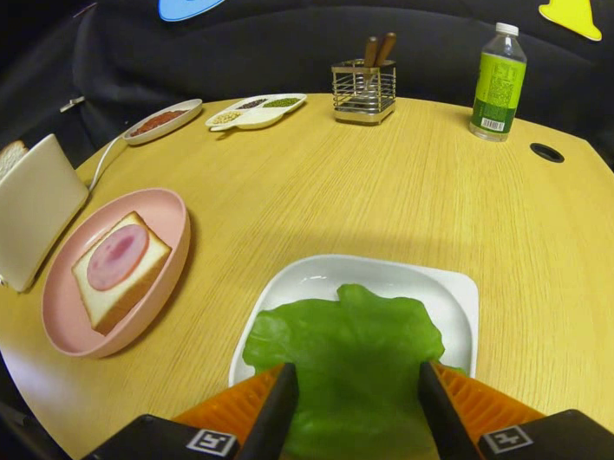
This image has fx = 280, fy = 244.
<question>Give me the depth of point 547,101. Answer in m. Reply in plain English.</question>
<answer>From the lens, point 547,101 is about 0.402 m away.</answer>
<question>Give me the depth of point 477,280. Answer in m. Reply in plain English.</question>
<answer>From the lens, point 477,280 is about 0.176 m away.</answer>
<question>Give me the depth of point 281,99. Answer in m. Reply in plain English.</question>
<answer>From the lens, point 281,99 is about 0.517 m away.</answer>
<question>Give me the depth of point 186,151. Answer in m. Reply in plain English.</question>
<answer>From the lens, point 186,151 is about 0.442 m away.</answer>
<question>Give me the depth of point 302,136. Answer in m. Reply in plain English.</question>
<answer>From the lens, point 302,136 is about 0.398 m away.</answer>
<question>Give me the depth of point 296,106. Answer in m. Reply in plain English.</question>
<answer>From the lens, point 296,106 is about 0.473 m away.</answer>
